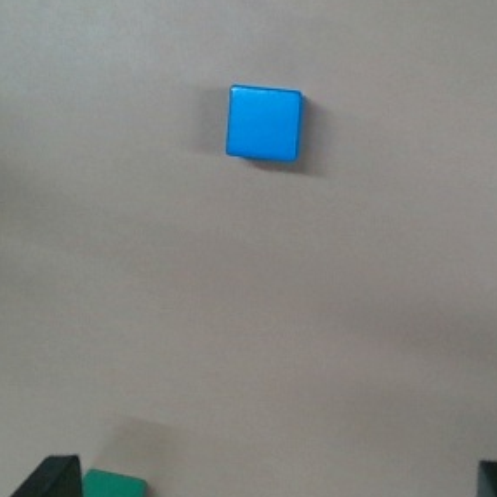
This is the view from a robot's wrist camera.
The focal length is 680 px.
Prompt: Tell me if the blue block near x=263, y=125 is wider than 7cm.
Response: no

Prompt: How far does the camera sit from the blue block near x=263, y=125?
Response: I'd say 47.3cm.

